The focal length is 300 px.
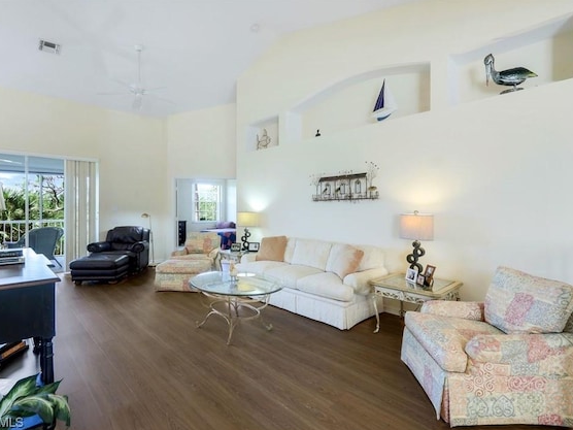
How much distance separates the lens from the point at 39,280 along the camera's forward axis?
1930 mm

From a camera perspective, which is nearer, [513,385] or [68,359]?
[513,385]

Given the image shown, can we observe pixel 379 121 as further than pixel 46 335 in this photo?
Yes

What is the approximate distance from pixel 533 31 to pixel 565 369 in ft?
10.0

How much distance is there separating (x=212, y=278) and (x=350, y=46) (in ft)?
12.1

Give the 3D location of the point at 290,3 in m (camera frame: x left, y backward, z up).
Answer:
(-0.05, -4.21, 2.96)

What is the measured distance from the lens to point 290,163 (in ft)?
16.6

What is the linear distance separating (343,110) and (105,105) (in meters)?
5.03

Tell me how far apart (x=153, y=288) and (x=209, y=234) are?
1.35 meters

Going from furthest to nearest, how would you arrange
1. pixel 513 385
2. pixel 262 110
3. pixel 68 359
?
pixel 262 110
pixel 68 359
pixel 513 385

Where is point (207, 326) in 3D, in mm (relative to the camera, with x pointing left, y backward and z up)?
(895, -3388, -1262)

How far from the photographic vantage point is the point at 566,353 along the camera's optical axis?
1863 mm

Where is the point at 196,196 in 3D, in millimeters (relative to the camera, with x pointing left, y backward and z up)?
(2623, -8684, 540)

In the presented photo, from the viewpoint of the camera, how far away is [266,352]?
2839 millimetres

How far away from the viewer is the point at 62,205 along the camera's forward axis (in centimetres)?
614

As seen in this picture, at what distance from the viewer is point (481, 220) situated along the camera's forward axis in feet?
10.5

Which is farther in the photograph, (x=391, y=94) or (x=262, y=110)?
(x=262, y=110)

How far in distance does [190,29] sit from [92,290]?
441 centimetres

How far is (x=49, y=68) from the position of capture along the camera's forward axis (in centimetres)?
507

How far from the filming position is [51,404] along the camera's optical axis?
3.47 feet

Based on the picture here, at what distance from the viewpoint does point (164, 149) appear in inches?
284

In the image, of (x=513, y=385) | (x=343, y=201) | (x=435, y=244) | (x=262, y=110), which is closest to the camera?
(x=513, y=385)

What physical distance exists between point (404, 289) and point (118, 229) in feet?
18.4
